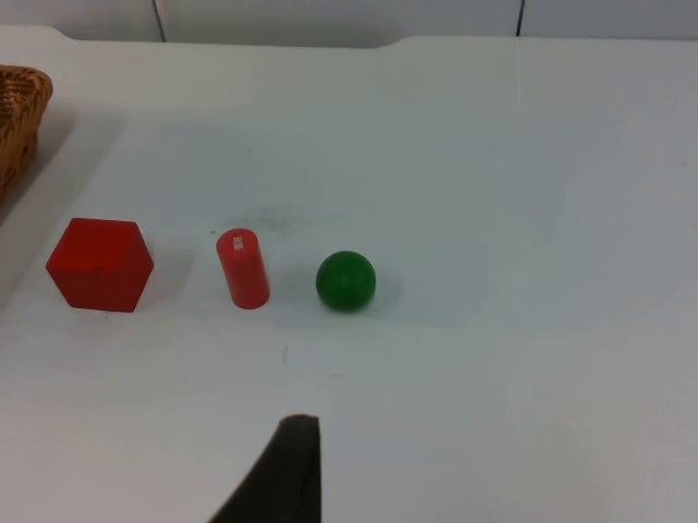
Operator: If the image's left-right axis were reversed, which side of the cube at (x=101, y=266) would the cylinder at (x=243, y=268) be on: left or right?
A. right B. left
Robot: B
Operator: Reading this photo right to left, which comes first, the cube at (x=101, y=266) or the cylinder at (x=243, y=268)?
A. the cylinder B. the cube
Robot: A
